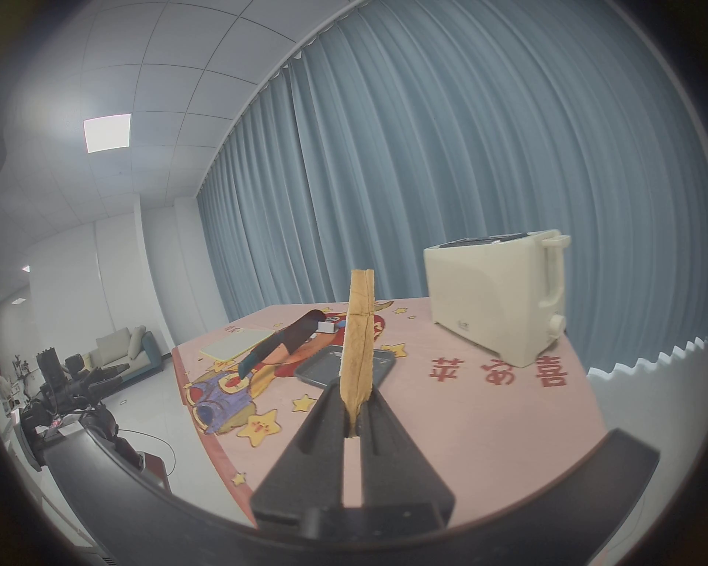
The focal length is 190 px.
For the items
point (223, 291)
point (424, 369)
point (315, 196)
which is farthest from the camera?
point (223, 291)

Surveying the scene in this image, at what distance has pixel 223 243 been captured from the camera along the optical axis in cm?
257.4

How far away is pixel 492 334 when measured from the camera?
22.8 cm

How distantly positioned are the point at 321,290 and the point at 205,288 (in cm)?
307.1

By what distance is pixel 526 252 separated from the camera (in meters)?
0.17

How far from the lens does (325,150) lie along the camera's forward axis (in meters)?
1.13

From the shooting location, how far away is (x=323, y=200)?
127.1 cm

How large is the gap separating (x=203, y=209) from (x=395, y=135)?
3.65 m

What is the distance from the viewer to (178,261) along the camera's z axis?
2798mm

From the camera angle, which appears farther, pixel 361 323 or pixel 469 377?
pixel 469 377

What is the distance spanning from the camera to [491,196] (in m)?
0.75

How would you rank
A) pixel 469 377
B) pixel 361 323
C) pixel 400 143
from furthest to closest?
pixel 400 143 → pixel 469 377 → pixel 361 323

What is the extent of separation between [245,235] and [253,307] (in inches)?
39.44

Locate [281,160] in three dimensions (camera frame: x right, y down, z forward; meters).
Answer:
(-0.606, -1.027, 1.380)

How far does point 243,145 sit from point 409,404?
2623 mm

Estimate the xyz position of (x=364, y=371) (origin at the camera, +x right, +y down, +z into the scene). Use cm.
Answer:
(0.4, 3.7, 7.5)

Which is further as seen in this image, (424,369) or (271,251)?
(271,251)

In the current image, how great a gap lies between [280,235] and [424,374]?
1.73 meters

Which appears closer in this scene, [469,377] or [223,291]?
[469,377]

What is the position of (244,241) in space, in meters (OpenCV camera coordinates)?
(-1.340, -0.502, 2.123)

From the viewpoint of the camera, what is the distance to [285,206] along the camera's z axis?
1.53 metres

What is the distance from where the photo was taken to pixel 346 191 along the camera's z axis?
1181 millimetres

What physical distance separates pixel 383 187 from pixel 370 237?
1.032 feet
